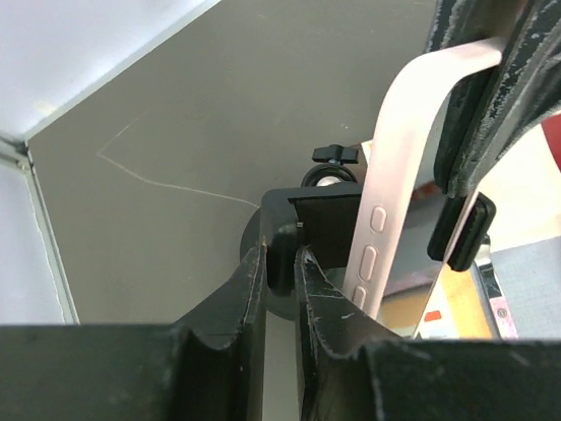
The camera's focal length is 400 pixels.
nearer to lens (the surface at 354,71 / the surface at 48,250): the surface at 354,71
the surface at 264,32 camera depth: 45.1 centimeters
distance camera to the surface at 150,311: 39.9 centimeters
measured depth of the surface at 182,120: 45.2 centimeters
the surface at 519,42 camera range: 9.3 centimeters
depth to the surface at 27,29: 44.3 centimeters
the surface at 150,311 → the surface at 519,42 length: 38.6 centimeters
